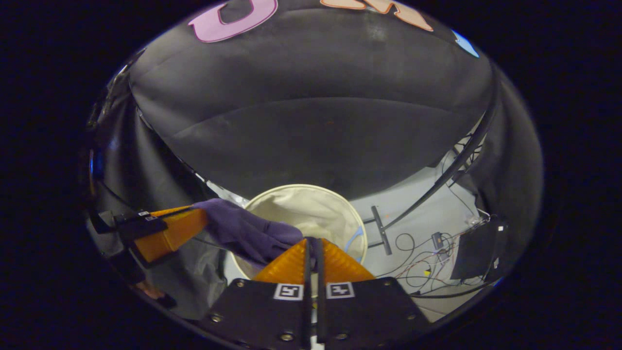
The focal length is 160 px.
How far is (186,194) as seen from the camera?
1.827 ft

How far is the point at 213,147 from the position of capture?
0.496 metres

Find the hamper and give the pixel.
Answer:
[311, 189]

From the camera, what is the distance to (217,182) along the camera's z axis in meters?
0.689

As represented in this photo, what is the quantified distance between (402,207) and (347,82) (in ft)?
2.970

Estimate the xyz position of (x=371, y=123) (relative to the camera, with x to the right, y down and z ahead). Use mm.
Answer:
(194, -205, 460)

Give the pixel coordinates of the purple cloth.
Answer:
(243, 228)

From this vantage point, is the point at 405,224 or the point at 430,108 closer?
the point at 430,108

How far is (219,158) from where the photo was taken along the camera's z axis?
0.552 metres

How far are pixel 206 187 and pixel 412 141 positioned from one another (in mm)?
1089

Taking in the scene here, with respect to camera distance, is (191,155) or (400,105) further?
(191,155)

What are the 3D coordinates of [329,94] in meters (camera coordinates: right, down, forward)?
(0.048, -0.265, 0.373)

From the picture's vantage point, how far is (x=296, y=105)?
40.4 centimetres

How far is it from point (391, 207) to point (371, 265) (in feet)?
1.446

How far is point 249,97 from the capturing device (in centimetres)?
36.3

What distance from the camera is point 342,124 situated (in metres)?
0.466

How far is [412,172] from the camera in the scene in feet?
2.367

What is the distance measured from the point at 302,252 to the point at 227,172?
2.118 ft

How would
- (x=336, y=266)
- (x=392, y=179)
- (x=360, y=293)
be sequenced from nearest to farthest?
(x=360, y=293), (x=336, y=266), (x=392, y=179)
